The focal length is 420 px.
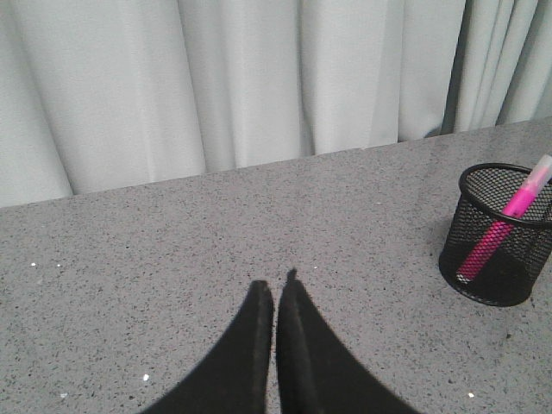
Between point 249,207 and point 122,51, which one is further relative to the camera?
point 249,207

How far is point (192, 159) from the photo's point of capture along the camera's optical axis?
528 millimetres

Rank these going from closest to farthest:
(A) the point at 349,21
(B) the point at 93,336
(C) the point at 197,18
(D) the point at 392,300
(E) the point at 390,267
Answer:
(B) the point at 93,336 < (D) the point at 392,300 < (E) the point at 390,267 < (C) the point at 197,18 < (A) the point at 349,21

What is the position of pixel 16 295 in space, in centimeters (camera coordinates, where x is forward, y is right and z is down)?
(37.8, -22.8, 9.3)

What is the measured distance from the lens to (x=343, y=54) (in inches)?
20.29

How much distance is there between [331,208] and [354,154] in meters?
0.131

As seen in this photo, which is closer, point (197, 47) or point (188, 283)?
point (188, 283)

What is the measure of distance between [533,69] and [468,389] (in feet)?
1.717

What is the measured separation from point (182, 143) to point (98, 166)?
0.105 m

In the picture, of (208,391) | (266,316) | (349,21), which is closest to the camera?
(208,391)

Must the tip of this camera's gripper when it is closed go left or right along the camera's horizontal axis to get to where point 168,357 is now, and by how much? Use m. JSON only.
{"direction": "left", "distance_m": 0.083}

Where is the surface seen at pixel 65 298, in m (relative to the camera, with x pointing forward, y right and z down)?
(0.375, -0.184, 0.095)

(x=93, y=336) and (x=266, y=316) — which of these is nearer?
(x=266, y=316)

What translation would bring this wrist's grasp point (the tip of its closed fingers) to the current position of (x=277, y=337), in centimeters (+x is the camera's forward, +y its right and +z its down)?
(-1.1, 0.1, 0.3)

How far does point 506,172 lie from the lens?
0.384 meters

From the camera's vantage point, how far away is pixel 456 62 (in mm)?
621

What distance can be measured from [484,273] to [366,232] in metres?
0.122

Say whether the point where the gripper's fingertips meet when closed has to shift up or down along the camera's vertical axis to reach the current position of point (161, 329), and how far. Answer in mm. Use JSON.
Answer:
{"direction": "down", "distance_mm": 81}

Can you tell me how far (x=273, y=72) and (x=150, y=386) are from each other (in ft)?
1.155

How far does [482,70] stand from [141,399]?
0.587 metres

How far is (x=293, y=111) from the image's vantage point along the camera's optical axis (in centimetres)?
54.6

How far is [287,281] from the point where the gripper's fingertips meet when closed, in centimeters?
28.5

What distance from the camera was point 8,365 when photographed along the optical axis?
32.2 cm

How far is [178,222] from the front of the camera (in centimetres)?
46.4

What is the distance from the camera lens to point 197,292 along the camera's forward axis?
1.254 feet

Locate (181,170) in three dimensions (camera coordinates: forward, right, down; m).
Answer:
(0.528, -0.118, -0.024)

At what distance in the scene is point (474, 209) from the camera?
0.350m
